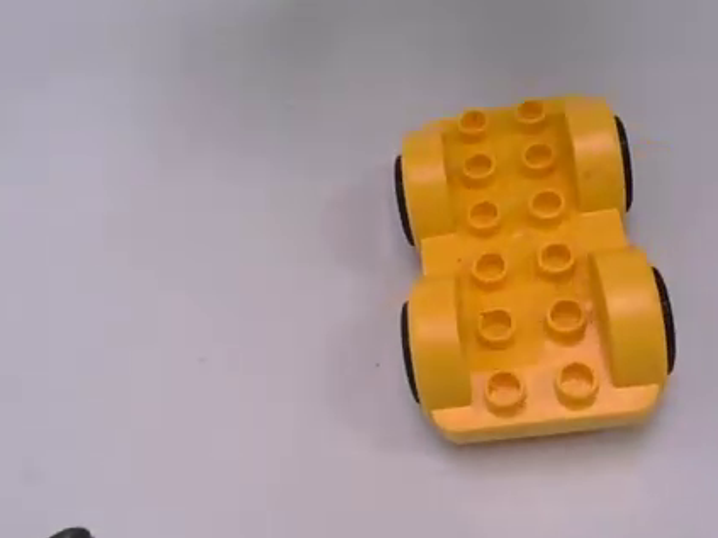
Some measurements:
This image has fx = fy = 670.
**For this image, determine the depth of the spot at pixel (x=374, y=92). Measure in cm. A rough figure will do. Tell me briefly.**
Maybe 24 cm.

**For this image, determine the depth of the spot at pixel (x=608, y=382). Measure in cm. A rough figure will do. Tell me briefly.**
Maybe 14 cm.

**For this image, determine the depth of the spot at pixel (x=289, y=119). Measure in cm. A rough figure will do. Tell me briefly.**
Maybe 24 cm.

**For this image, determine the depth of the spot at pixel (x=618, y=267). Measure in cm. A rough figure will do. Tell me briefly.**
Maybe 14 cm.

**For this image, determine the depth of the spot at pixel (x=19, y=452). Measure in cm. A rough figure will do. Tell me briefly.**
Maybe 20 cm.

**For this image, determine the depth of the spot at pixel (x=170, y=377). Measure in cm. A rough figure will do. Tell me briefly.**
Maybe 20 cm.

